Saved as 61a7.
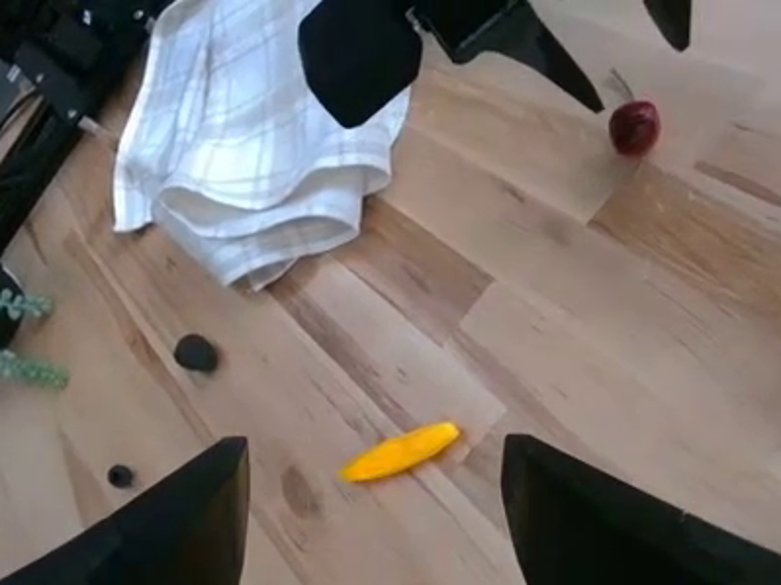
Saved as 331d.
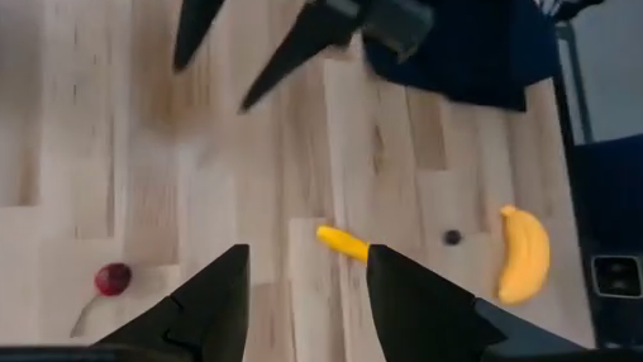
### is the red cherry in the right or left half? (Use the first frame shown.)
Right

